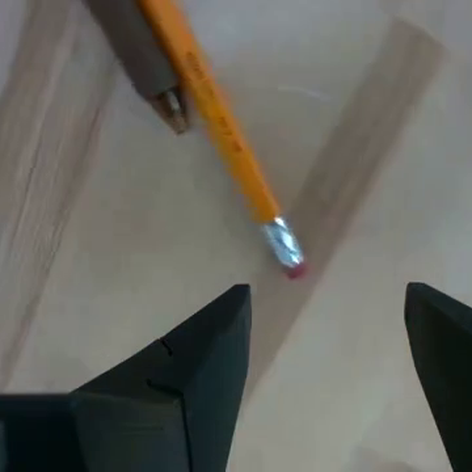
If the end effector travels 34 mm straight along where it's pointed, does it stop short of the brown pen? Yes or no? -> no
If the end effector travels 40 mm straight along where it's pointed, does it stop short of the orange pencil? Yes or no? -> no
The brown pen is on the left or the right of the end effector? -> left
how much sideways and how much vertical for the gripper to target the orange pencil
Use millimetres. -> left: 42 mm; up: 69 mm
